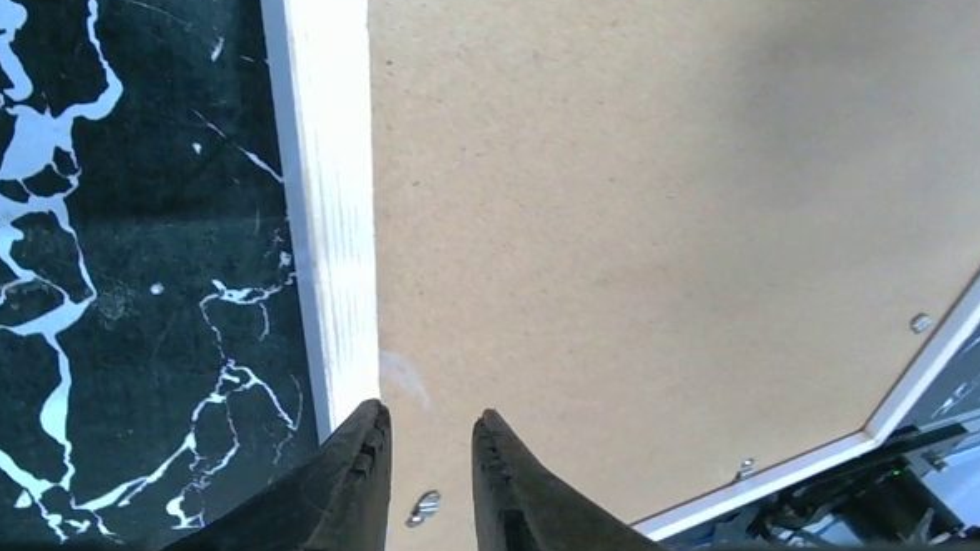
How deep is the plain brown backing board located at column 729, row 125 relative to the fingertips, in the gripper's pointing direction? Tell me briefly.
About 9.0 cm, forward only.
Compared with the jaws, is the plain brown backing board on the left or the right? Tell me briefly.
Right, as far as I can tell.
